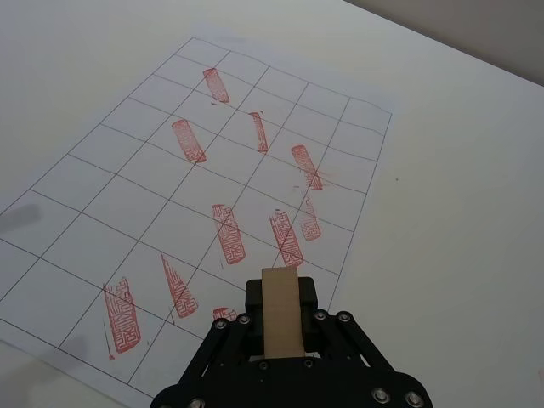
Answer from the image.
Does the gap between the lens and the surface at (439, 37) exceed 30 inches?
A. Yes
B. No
B.
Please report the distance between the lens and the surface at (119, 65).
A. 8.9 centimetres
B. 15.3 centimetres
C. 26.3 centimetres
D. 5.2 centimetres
C.
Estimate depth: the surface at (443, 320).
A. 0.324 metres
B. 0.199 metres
B.
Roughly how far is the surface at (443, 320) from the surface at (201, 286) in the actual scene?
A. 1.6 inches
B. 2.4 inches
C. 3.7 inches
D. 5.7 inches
D.
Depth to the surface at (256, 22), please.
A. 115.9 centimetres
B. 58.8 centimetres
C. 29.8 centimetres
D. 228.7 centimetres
C.
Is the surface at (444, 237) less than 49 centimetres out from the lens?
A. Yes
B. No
A.
